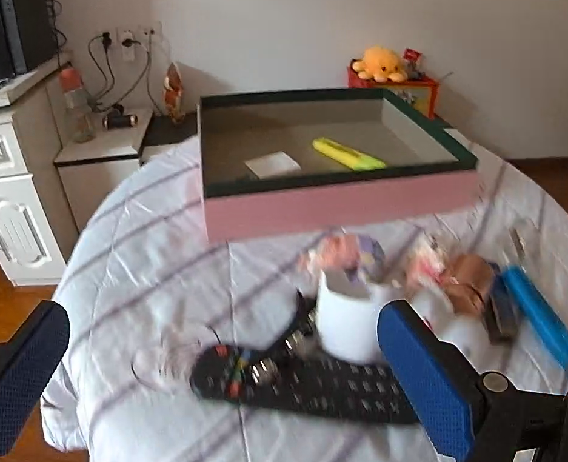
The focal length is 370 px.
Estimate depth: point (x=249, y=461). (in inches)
7.0
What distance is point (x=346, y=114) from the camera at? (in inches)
20.6
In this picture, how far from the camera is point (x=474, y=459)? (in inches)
2.0
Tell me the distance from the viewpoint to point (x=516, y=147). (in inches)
71.0
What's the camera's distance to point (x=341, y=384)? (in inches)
8.2
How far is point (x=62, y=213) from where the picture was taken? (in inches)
42.5
